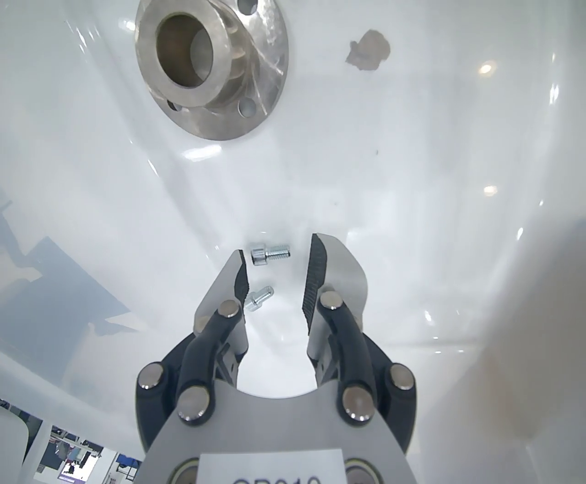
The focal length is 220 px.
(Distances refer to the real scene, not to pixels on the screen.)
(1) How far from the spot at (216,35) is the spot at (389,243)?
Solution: 12.0 cm
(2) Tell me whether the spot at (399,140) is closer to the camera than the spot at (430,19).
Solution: no
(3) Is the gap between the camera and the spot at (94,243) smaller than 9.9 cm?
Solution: no
